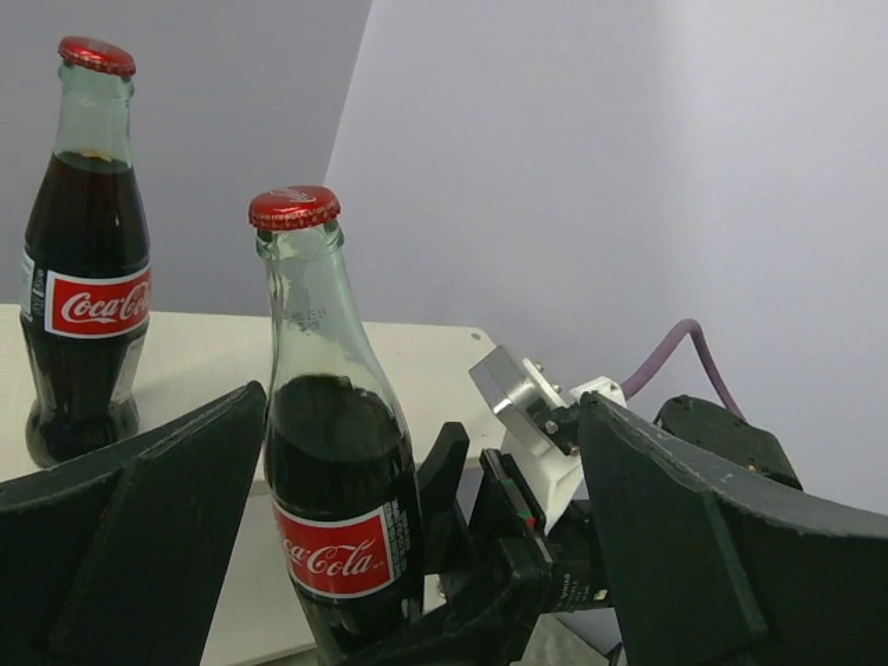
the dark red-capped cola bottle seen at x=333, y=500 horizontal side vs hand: Left.
